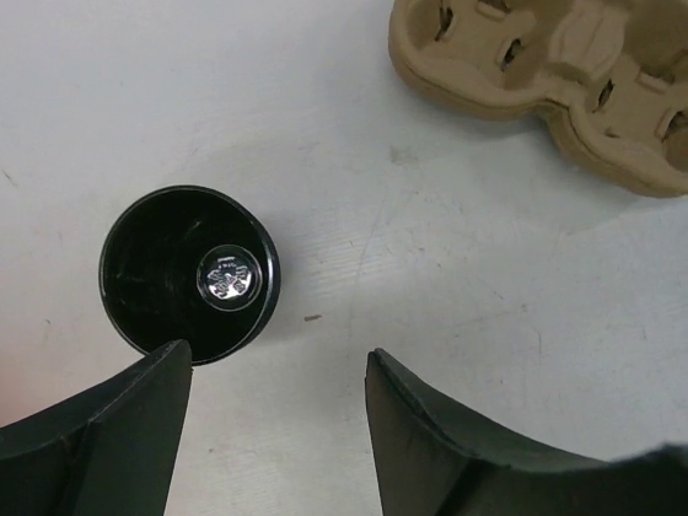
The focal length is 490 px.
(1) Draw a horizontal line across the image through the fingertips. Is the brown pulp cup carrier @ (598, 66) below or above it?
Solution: Above
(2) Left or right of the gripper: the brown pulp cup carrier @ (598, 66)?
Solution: Right
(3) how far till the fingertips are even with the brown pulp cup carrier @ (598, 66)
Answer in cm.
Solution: 18.7 cm
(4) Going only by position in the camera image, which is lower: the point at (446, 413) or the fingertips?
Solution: The point at (446, 413)
